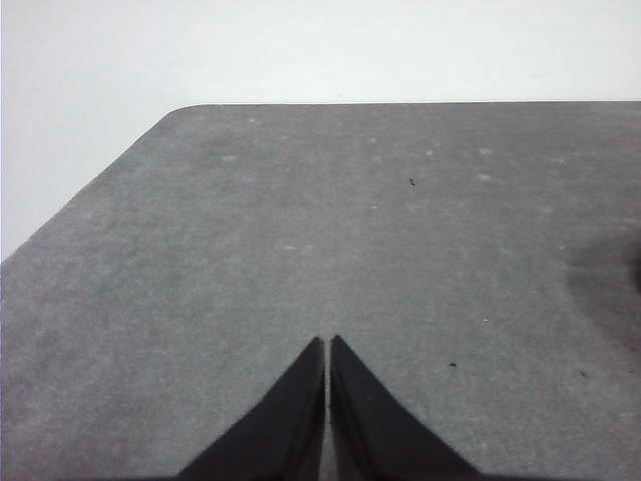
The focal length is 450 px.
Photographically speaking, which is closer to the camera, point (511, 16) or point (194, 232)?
point (194, 232)

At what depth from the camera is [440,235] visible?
38.6cm

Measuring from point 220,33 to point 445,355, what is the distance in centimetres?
57.5

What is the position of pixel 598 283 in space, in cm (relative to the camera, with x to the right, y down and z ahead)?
(19.4, 3.0, 32.8)

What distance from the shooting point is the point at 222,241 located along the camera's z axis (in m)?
0.389

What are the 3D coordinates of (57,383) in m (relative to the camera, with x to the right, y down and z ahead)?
(-0.156, 0.082, 0.264)

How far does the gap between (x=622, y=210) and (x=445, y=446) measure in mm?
424

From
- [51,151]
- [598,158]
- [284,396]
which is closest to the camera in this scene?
[284,396]

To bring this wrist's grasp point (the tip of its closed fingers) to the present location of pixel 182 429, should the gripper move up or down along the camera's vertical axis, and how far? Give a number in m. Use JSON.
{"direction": "down", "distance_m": 0.068}

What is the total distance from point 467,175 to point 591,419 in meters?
0.295

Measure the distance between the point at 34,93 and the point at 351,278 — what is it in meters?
0.645

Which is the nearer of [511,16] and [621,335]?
[621,335]

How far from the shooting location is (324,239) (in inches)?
15.22

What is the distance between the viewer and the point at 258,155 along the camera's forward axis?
21.51 inches

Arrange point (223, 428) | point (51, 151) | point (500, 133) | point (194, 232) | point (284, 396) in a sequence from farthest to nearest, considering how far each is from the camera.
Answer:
1. point (51, 151)
2. point (500, 133)
3. point (194, 232)
4. point (223, 428)
5. point (284, 396)

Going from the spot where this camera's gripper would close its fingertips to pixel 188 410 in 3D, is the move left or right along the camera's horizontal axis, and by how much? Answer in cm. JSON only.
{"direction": "left", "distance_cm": 7.6}

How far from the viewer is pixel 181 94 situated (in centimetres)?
70.1

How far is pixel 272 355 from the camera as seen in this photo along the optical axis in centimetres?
27.9

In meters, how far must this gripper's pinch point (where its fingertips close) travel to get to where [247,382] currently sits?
0.155

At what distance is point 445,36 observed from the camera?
0.649 metres

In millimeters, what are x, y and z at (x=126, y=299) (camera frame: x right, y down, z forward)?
(-144, 42, 327)

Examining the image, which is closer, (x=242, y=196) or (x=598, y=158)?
(x=242, y=196)

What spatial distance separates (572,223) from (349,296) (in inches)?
8.55

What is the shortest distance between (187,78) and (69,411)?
0.560 metres

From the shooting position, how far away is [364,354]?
0.907 feet

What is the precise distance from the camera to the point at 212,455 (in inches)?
2.84

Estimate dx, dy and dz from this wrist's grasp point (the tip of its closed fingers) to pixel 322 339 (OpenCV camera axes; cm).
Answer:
(-0.5, 3.2, 16.2)
